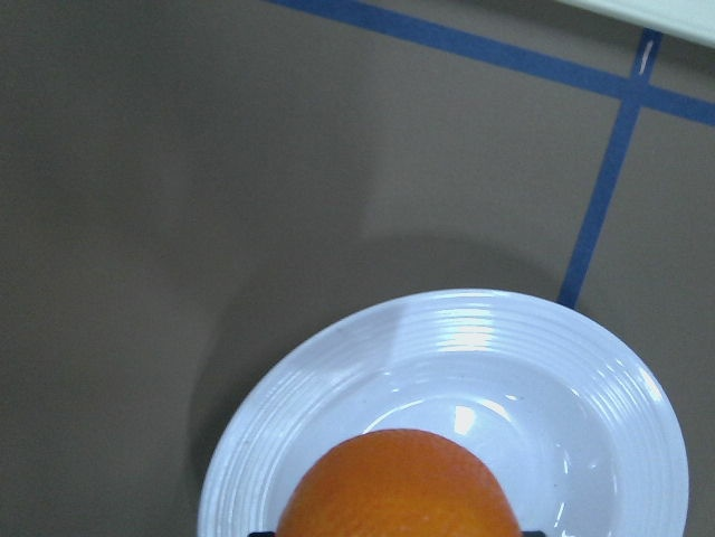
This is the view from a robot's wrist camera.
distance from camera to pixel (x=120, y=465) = 245mm.
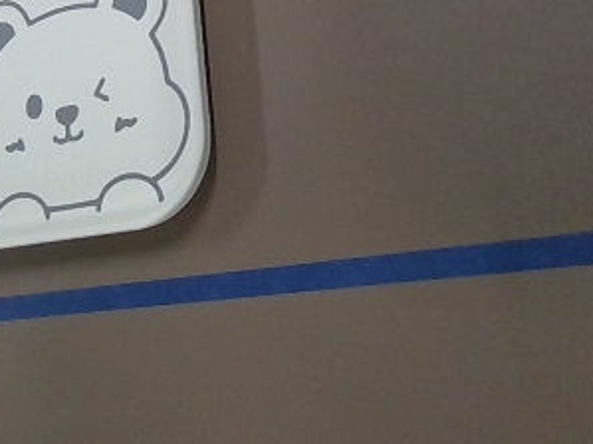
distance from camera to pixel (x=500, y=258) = 303mm.
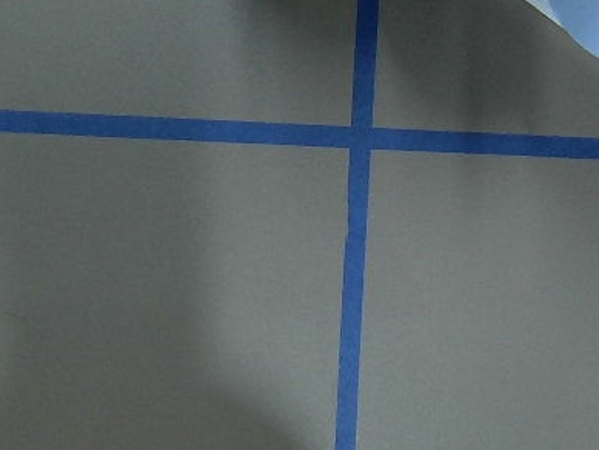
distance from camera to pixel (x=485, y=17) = 334mm.
